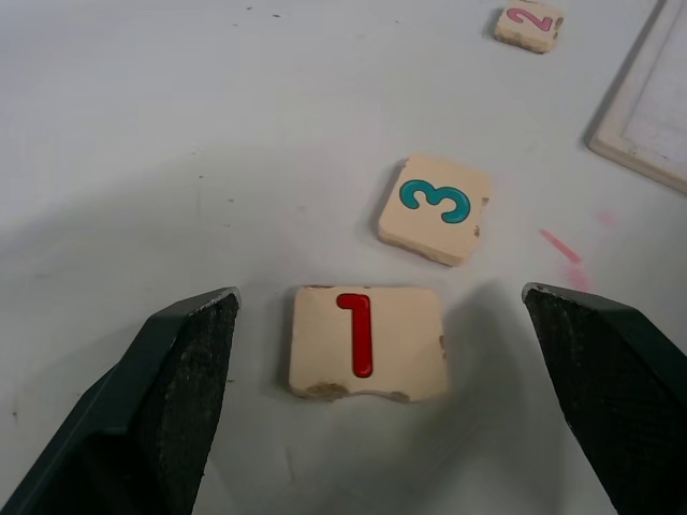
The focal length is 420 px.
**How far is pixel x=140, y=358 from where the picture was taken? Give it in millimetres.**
66 mm

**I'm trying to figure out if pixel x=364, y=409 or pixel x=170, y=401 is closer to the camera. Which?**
pixel x=170, y=401

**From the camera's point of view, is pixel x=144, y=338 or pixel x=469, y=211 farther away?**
pixel x=469, y=211

